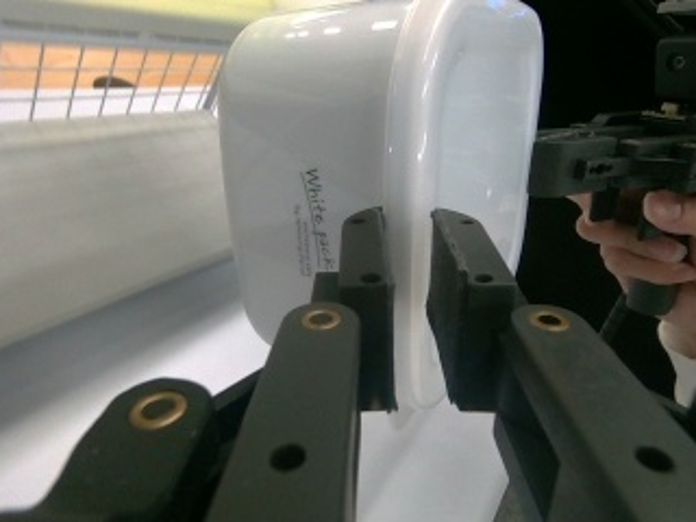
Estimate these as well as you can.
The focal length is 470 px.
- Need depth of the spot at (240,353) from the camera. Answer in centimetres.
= 34.4
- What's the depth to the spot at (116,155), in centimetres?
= 38.4
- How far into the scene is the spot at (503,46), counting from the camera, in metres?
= 0.166
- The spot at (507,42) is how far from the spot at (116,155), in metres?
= 0.324
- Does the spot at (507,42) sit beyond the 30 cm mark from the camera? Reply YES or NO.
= NO.
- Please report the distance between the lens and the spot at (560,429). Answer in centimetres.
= 5.8
